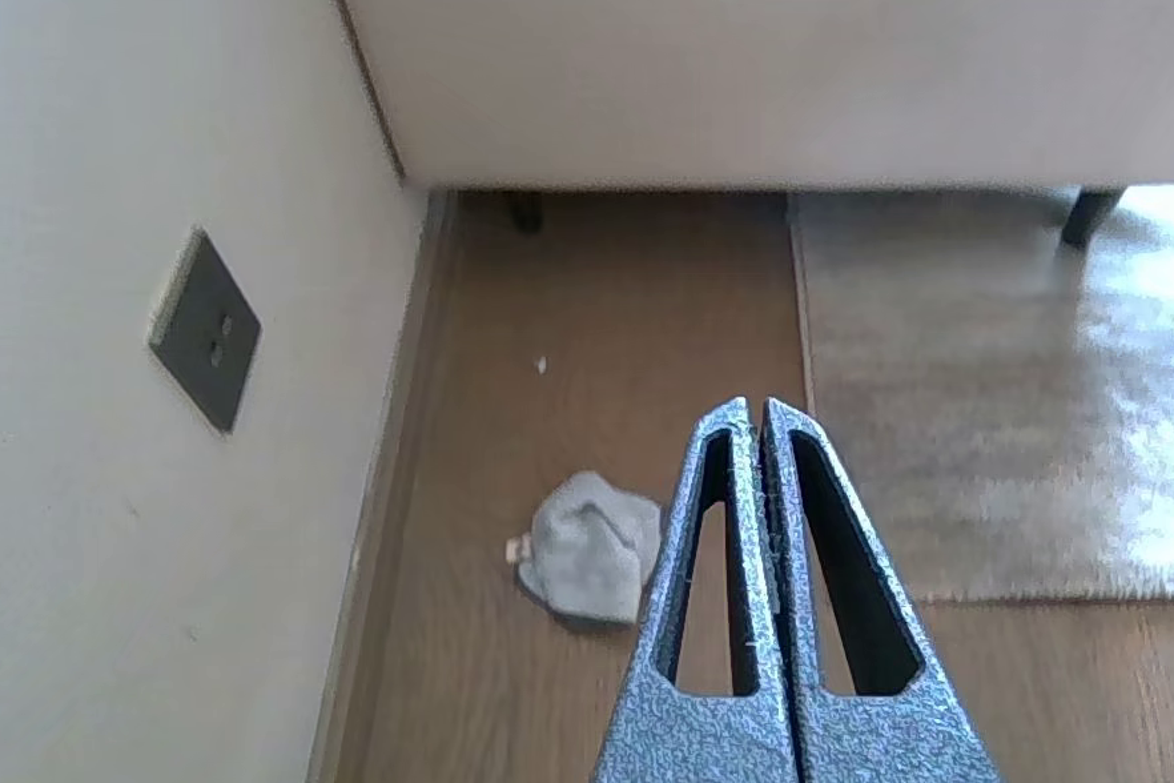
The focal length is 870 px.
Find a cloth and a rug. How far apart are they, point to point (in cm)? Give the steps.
Cloth: pixel (588, 555), depth ≈ 75.9 cm
Rug: pixel (1158, 422), depth ≈ 88.1 cm
Gap in the image plane ≈ 58.1 cm
Depth gap = 88.1 − 75.9 = 12.2 cm
Distance = √(gap in the image plane² + depth gap²) = √(58.1² + 12.2²) = 59.4 cm
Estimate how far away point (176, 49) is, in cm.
45.6
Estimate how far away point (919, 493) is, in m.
0.837
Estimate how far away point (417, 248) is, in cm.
90.3
